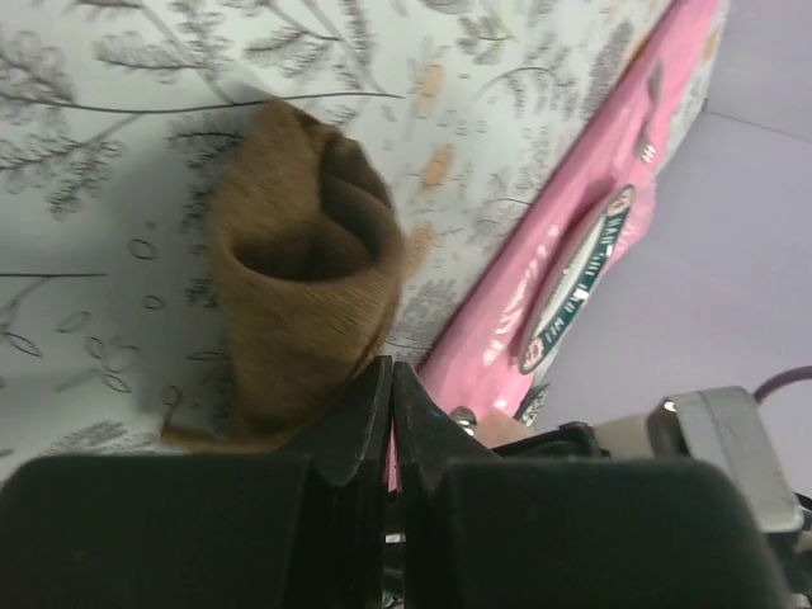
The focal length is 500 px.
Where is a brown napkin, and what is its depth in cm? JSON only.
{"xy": [306, 234], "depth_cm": 11.4}
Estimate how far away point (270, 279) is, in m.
0.10
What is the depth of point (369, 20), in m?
0.13
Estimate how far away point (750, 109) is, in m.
0.73
